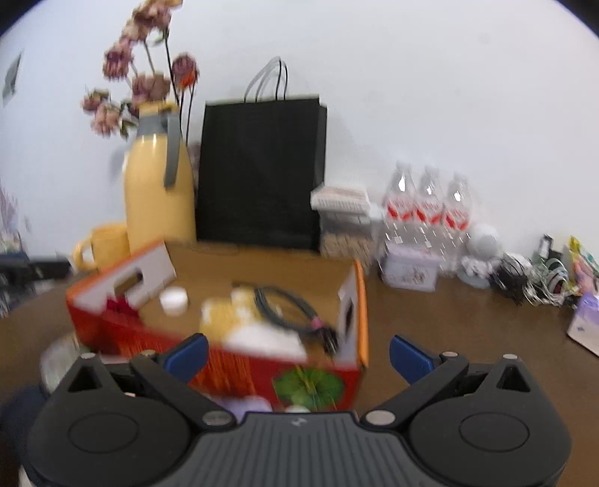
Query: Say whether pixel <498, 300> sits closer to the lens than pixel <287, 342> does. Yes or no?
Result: no
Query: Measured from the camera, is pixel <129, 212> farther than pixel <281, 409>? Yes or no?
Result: yes
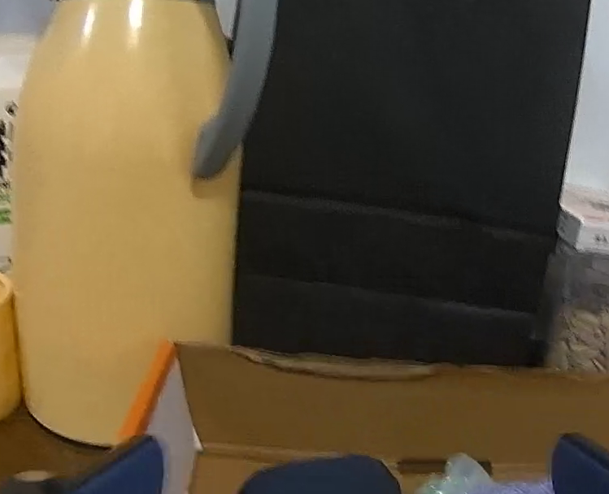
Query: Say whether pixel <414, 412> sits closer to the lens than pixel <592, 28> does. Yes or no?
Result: yes
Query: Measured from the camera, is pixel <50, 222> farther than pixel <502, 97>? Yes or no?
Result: no
